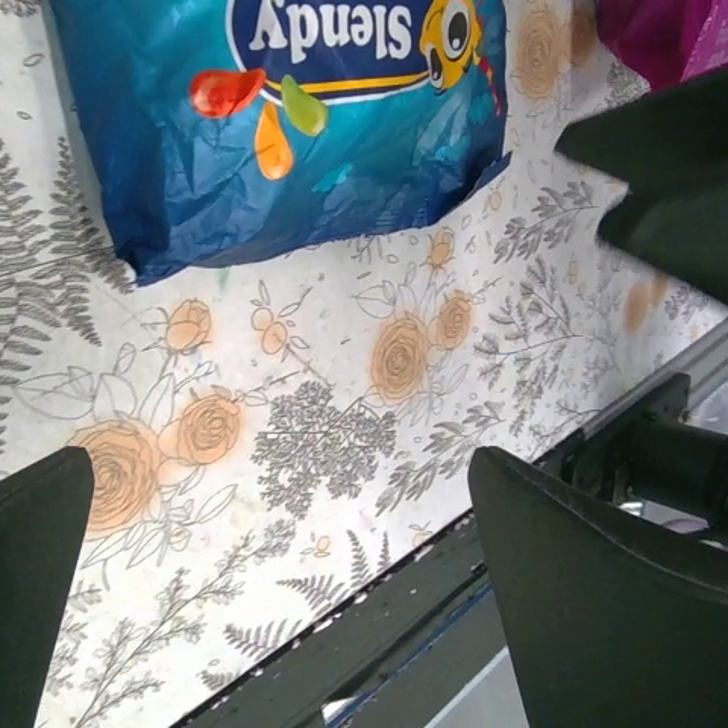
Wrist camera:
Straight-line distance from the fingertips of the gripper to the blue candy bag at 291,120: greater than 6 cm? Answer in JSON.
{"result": true}
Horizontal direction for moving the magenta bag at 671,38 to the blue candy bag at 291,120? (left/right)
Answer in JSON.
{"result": "left"}
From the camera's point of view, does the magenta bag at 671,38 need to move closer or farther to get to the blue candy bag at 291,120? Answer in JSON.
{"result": "closer"}
